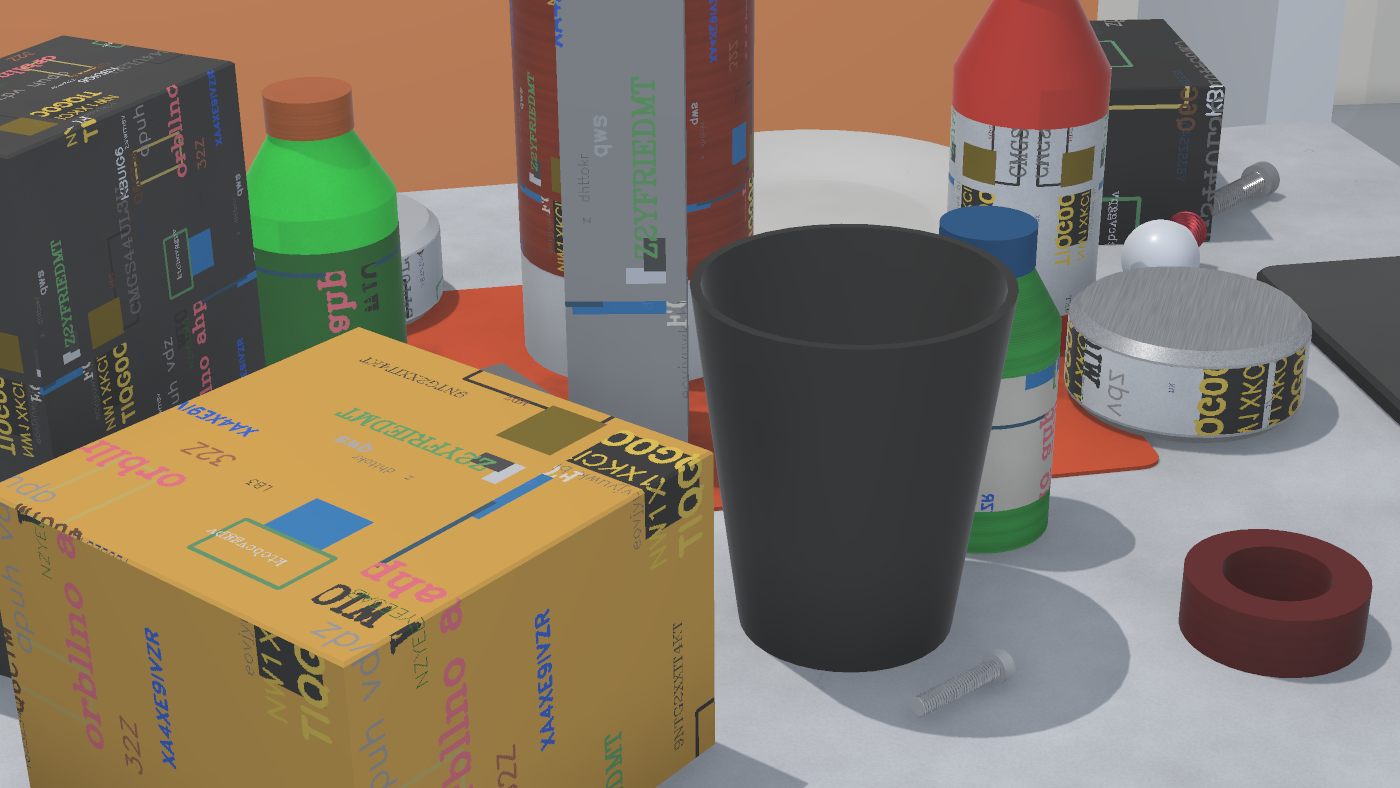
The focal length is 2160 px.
- how much further back is the point at 589,401 compared to the cup at pixel 850,431
Measure in centimetres. Digits only.
= 15.1
- Which is nearest the camera out of the bolt at pixel 1247,186 and the bottle at pixel 321,223?
= bottle
- What's farther from the viewpoint: the point at 457,348 or the point at 803,249?
= point at 457,348
- depth of the point at 1090,52
Measure in centimetres. Digits only.
= 78.2
